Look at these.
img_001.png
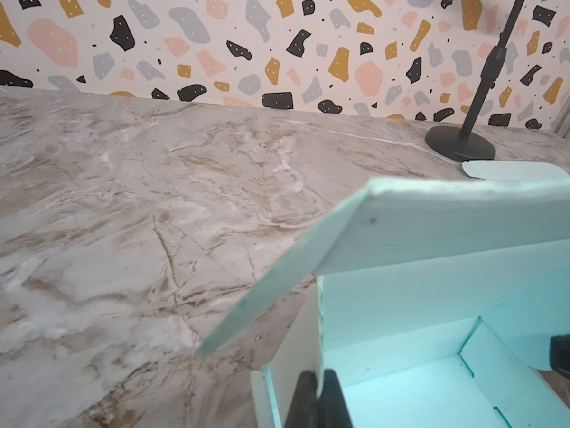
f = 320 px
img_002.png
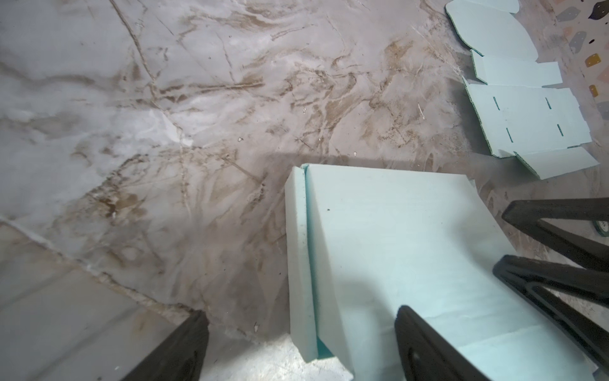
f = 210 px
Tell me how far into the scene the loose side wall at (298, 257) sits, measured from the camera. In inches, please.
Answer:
roughly 4.7 inches
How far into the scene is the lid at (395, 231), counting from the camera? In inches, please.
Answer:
roughly 5.0 inches
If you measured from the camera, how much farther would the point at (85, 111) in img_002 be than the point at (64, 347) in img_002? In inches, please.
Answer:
roughly 1.0 inches
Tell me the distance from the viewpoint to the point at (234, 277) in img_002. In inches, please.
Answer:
roughly 5.7 inches
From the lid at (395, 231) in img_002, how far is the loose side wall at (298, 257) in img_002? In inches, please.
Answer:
roughly 2.3 inches
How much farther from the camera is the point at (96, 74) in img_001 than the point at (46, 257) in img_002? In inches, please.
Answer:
16.2 inches
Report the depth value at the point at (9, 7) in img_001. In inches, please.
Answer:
roughly 18.5 inches
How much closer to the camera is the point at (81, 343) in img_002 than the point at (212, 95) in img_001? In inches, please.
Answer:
17.9 inches
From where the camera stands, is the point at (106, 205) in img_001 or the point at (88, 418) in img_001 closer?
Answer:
the point at (88, 418) in img_001
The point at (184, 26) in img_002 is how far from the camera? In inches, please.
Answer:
roughly 6.7 inches
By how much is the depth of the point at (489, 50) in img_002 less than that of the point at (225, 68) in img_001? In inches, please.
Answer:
8.9 inches
